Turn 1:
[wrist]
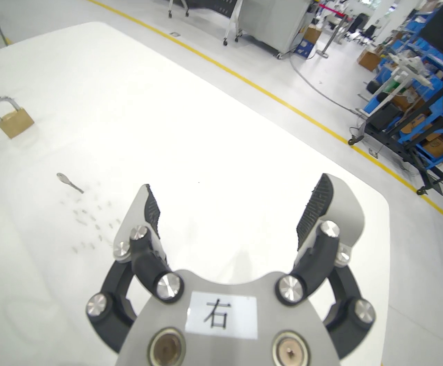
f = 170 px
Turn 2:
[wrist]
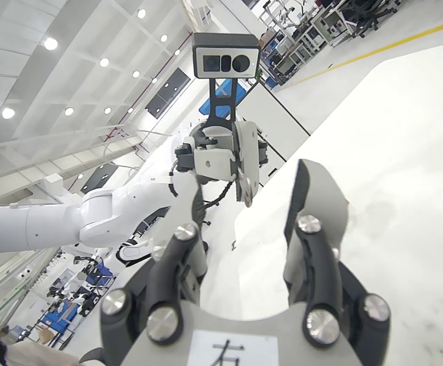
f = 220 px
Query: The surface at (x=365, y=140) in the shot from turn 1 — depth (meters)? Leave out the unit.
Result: 1.89
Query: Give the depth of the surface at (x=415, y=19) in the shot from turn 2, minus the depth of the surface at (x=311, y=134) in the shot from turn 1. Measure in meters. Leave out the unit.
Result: 0.39
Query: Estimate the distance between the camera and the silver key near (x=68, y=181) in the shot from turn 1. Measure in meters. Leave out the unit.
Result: 0.22
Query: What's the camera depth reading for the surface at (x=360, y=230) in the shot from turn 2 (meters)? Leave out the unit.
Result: 0.26
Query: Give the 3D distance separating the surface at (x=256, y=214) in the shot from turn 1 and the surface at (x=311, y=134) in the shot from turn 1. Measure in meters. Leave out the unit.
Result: 1.69
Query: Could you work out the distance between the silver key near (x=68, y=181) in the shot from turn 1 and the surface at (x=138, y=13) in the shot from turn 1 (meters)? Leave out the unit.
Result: 3.15
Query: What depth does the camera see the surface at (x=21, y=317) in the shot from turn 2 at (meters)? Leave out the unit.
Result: 4.31
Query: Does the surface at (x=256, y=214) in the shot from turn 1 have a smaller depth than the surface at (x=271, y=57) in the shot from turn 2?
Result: yep
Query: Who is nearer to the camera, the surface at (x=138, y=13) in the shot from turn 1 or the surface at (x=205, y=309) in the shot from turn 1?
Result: surface at (x=205, y=309) in the shot from turn 1
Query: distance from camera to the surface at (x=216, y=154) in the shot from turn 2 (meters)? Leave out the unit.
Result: 0.17
